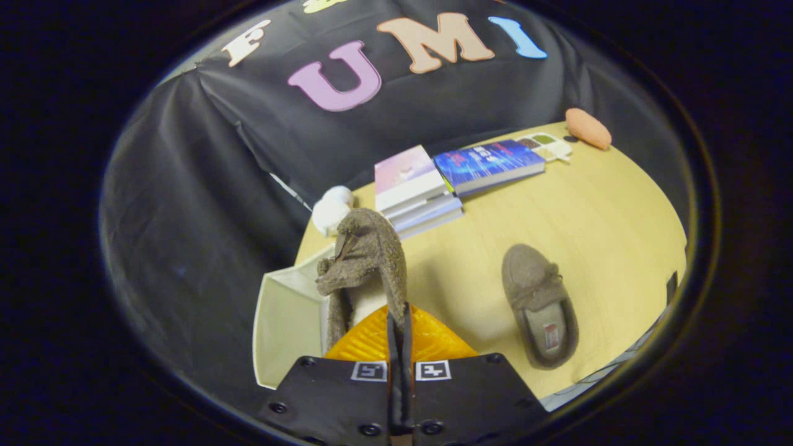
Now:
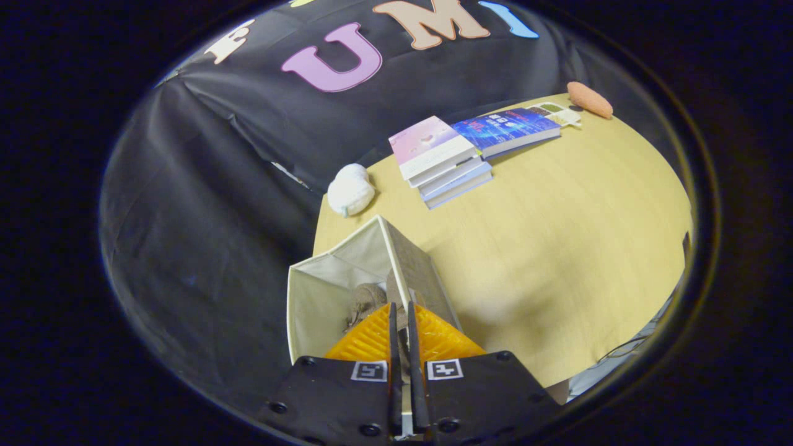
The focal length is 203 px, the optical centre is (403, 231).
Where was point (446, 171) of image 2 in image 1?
[416, 205]
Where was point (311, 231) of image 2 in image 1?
[297, 244]
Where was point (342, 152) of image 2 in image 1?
[335, 171]
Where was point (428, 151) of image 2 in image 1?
[403, 184]
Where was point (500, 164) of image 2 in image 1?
[474, 200]
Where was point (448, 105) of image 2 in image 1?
[442, 131]
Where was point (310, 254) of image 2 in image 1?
[289, 265]
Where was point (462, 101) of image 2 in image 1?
[457, 127]
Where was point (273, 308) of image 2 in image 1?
[251, 309]
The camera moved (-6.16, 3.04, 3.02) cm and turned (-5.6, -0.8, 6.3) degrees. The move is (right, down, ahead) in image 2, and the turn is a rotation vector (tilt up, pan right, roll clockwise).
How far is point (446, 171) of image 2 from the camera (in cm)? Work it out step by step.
Same point in image 1: (416, 205)
Lens distortion: too large to triangulate
Depth ~ 37.8 cm
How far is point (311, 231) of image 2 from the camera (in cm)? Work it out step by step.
Same point in image 1: (297, 244)
Lens distortion: too large to triangulate
Depth ~ 75.6 cm
